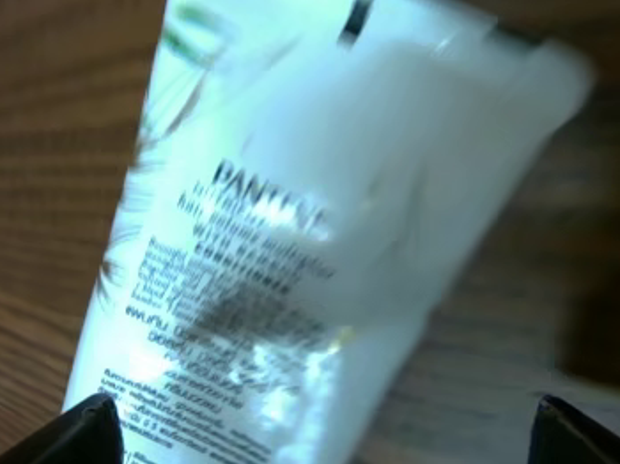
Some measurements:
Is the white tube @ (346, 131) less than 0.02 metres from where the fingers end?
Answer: no
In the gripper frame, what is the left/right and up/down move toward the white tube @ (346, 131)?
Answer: right 0.004 metres, then up 0.044 metres
